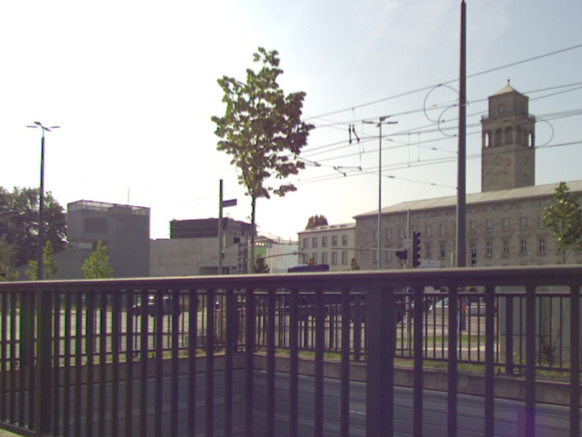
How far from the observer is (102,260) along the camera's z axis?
71.9m

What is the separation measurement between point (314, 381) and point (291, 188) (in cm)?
435

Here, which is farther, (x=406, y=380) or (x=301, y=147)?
(x=301, y=147)

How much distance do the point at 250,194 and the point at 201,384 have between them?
165 inches

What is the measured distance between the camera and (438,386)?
831 centimetres

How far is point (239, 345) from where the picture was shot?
12.8 m

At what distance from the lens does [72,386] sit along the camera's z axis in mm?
8843

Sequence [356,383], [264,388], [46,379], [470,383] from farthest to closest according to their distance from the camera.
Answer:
[264,388] → [356,383] → [46,379] → [470,383]

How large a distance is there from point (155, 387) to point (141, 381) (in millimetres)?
267

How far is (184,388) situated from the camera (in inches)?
399

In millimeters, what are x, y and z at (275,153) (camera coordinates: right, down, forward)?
(-265, -1194, 12950)

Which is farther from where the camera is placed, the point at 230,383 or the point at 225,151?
the point at 225,151

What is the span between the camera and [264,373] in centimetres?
1059

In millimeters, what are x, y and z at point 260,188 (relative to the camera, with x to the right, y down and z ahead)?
(-566, -547, 12849)

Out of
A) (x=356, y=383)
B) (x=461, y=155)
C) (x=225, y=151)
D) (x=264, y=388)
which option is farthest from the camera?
(x=461, y=155)

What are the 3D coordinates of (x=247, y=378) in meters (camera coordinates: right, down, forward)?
(-0.72, 2.58, 10.89)

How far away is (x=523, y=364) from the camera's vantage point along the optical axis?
950 centimetres

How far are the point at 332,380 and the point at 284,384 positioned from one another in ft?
3.15

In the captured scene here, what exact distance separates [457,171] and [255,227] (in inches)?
650

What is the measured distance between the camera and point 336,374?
960 cm

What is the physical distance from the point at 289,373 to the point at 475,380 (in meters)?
3.35

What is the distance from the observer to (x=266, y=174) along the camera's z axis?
13.3 meters

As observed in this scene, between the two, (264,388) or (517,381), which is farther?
(264,388)
